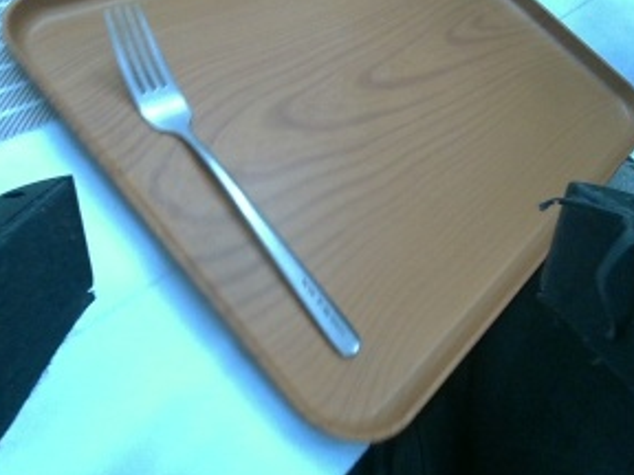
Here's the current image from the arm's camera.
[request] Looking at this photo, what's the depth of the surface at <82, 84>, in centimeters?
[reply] 22.1 cm from the camera.
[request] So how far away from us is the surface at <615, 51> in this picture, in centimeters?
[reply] 44.3 cm.
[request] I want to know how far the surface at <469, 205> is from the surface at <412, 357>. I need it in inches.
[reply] Approximately 4.1 in.
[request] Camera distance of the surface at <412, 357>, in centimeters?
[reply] 21.7 cm.
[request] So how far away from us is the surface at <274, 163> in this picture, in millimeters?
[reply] 240 mm.
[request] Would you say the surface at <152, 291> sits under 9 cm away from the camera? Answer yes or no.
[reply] No
